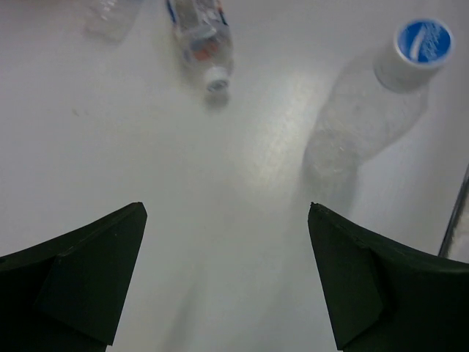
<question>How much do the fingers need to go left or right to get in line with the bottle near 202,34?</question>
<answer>1.2 inches to the left</answer>
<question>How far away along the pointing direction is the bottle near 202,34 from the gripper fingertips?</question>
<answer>9.9 inches</answer>
